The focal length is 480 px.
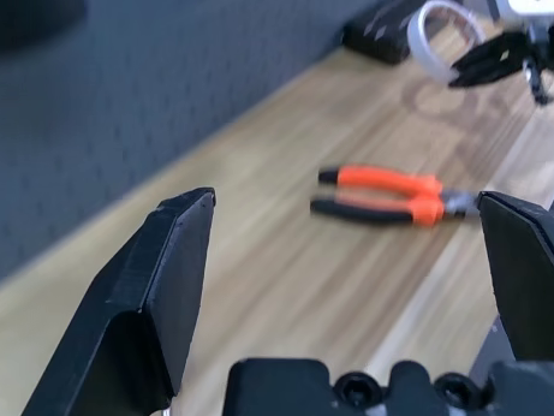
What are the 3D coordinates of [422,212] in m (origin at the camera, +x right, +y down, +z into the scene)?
(0.113, 0.003, 0.364)

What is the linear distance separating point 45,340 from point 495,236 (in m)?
0.30

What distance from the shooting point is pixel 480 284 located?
0.33 metres

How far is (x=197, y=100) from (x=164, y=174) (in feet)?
0.24

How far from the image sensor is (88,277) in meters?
0.35

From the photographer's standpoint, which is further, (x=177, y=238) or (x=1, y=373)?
(x=1, y=373)

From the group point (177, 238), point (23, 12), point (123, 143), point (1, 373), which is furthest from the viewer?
point (123, 143)

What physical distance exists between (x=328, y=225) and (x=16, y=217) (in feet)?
0.73

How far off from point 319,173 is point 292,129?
7.7 centimetres

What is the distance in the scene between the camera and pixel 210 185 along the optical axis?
1.352ft

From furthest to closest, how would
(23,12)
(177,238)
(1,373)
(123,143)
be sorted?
(123,143) → (1,373) → (23,12) → (177,238)

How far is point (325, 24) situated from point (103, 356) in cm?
50.7

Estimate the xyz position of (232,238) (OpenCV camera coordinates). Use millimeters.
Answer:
(-34, 23, 373)

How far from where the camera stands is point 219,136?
0.46m

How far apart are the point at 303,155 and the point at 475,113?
19.3 centimetres

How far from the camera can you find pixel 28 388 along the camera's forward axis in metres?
0.30

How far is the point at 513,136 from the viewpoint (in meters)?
0.45

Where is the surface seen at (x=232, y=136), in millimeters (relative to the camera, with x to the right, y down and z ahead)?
(-43, -70, 457)

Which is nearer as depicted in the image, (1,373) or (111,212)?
(1,373)

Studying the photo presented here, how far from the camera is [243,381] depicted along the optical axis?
0.06 meters

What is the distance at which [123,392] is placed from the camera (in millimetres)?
84

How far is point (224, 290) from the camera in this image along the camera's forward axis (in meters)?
0.34

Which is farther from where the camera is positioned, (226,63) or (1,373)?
(226,63)
